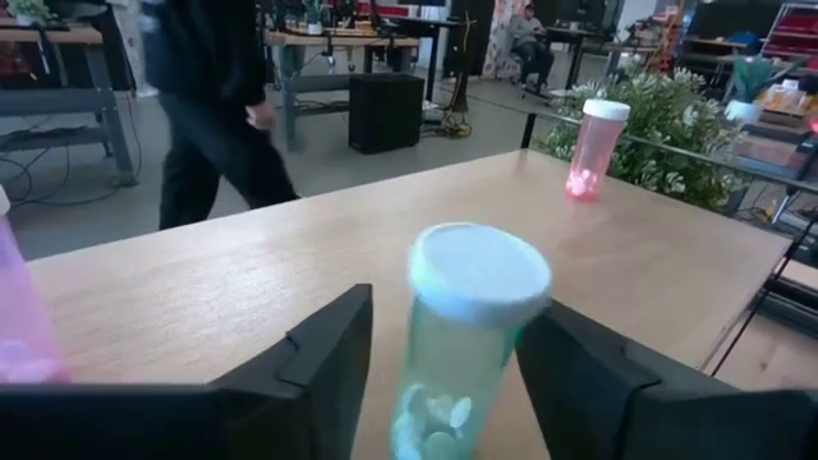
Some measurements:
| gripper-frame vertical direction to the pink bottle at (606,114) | up |
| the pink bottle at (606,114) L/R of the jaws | right |
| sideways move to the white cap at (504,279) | right by 0.3 inches |
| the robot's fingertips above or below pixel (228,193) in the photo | below |
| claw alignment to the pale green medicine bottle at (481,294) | right by 0.1 inches, up by 0.7 inches |
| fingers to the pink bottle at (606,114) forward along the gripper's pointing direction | 6.5 inches |
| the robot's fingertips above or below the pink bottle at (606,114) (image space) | below |
